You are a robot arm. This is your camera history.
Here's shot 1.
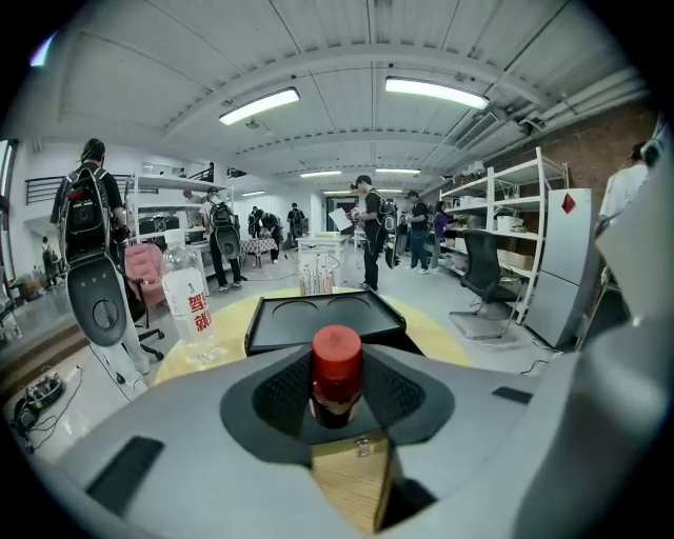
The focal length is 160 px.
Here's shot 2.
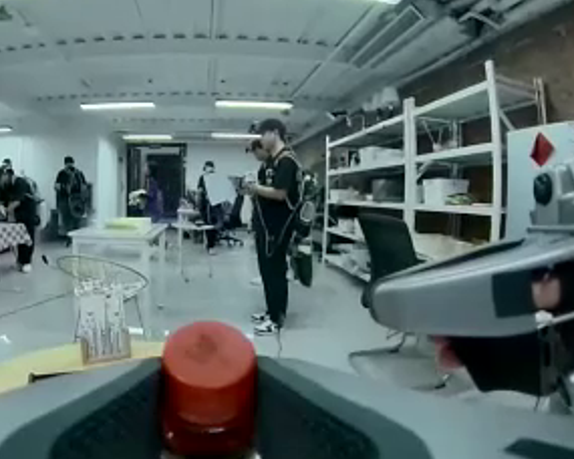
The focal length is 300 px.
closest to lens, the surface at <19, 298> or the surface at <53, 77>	surface at <19, 298>
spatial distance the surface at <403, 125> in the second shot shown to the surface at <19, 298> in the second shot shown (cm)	437
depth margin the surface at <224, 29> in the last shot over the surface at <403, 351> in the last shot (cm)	73
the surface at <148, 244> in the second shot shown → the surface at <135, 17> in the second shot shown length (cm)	243
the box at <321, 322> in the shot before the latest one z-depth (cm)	25
